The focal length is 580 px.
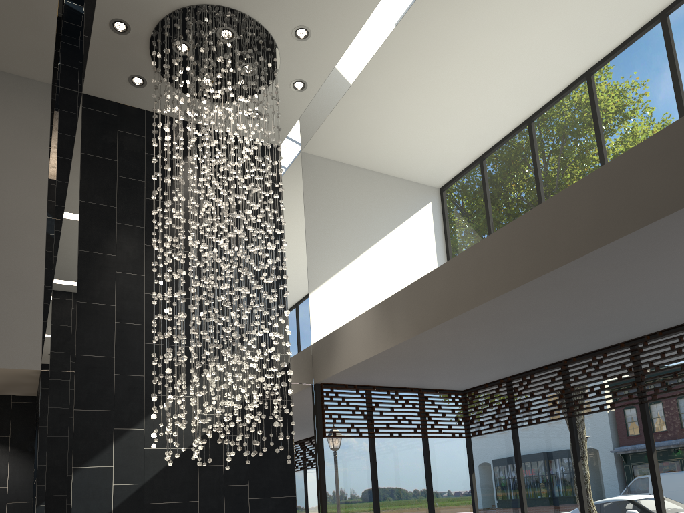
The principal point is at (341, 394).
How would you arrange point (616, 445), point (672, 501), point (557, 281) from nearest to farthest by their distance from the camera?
point (557, 281) → point (672, 501) → point (616, 445)

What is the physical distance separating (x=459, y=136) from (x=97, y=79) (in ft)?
14.2

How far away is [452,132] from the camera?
7.38 meters

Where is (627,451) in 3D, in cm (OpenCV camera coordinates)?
(291, 58, 586)

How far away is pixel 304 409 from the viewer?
270 inches

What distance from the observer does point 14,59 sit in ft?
19.0

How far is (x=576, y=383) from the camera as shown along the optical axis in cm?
644

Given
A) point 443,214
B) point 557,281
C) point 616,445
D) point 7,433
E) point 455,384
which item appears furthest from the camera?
point 443,214

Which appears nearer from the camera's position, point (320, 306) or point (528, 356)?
point (528, 356)

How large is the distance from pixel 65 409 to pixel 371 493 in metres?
3.56

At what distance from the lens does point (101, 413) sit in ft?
18.8

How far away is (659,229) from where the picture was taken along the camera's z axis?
335 cm

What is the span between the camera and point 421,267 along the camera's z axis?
8196 mm

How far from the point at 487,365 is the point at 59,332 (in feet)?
14.9

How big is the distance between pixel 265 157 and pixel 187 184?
156 centimetres

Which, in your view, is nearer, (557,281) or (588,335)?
(557,281)

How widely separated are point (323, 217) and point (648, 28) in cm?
400

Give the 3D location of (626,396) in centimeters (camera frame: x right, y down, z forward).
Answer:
(289, 2, 586)

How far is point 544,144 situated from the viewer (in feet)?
22.9

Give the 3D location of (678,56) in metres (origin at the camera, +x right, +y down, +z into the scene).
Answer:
(3.24, -3.26, 5.56)

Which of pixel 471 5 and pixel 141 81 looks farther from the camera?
pixel 141 81

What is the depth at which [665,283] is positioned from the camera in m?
4.25

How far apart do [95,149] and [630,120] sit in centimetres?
568
